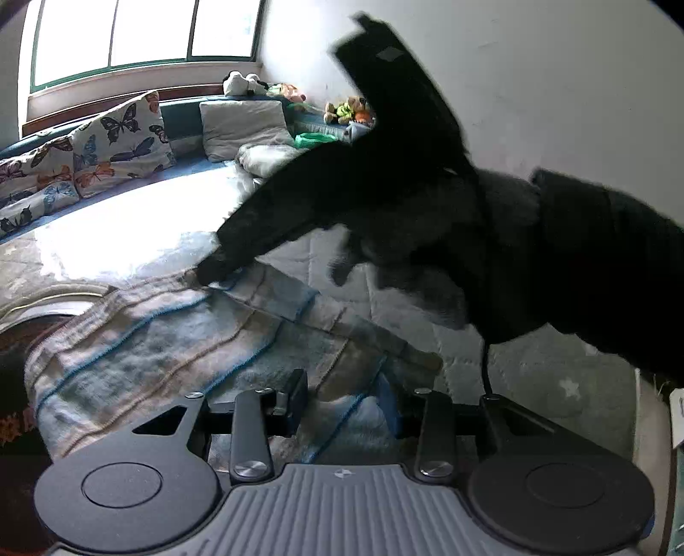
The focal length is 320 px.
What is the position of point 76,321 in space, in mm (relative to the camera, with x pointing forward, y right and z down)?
(166, -196, 17)

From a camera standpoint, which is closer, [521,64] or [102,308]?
[102,308]

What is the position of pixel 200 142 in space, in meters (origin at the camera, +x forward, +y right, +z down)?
(1.644, -0.911, -0.966)

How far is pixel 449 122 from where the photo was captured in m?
0.121

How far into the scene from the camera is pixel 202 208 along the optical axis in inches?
14.15

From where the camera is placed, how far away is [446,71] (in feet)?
4.569

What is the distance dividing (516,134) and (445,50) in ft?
2.106

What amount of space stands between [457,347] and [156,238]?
31.3 centimetres

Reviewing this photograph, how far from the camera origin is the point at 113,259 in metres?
0.254

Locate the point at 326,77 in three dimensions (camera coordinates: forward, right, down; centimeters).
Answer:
(192.8, -15.1, -163.6)

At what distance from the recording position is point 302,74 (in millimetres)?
2049

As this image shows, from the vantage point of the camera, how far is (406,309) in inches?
10.26

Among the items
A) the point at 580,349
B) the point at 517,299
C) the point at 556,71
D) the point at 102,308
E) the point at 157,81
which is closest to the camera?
the point at 517,299

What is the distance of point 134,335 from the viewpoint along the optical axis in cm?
17.1

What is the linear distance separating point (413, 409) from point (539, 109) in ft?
5.697

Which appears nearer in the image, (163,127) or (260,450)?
(260,450)

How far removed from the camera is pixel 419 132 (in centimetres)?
12.6

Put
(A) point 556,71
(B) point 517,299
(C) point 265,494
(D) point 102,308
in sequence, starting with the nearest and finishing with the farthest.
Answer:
(C) point 265,494, (B) point 517,299, (D) point 102,308, (A) point 556,71

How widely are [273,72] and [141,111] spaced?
1.472 m

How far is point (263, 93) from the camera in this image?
1.853 meters

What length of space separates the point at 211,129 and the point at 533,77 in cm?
185.7

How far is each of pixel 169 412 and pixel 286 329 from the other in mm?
128

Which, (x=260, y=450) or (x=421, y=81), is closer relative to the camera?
(x=260, y=450)
